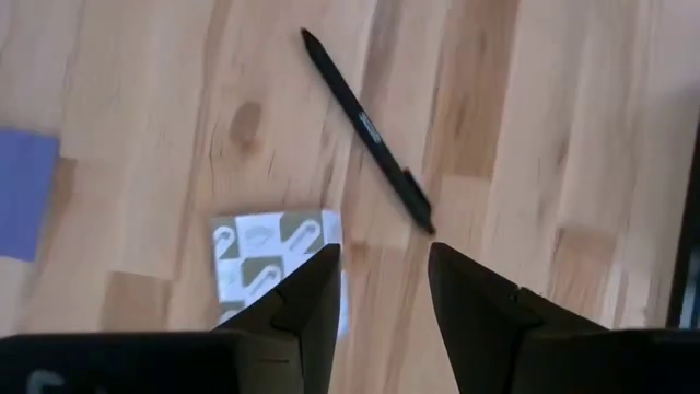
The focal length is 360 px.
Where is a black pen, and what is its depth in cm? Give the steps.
Pixel: (366, 130)
Edges: (304, 29), (435, 232)
Span in the image = √((435 - 304)² + (232 - 29)²) = 242 px
Physical span ≈ 14.5 cm
Distance = focal length × physical span / span in the image = 360 × 14.5 / 242 = 21.6 cm
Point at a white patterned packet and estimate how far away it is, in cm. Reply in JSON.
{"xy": [275, 263], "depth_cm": 20.9}
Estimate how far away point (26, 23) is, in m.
0.22
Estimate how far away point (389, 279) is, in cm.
21.5
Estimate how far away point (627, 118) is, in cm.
21.6
